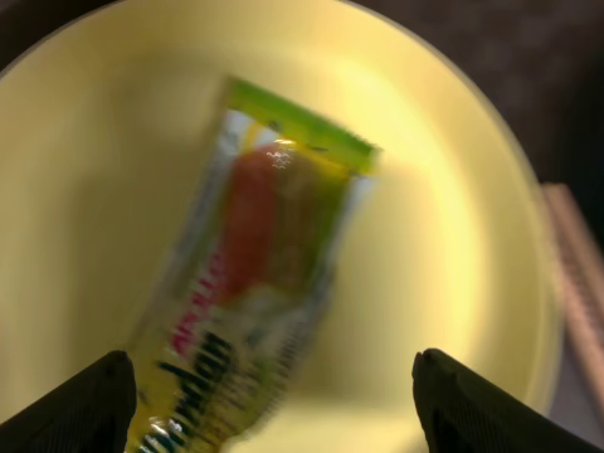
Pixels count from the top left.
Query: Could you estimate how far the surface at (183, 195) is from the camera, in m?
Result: 0.142
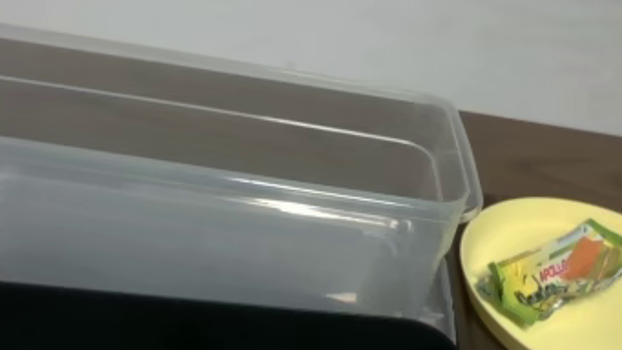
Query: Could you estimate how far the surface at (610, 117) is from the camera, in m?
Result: 0.602
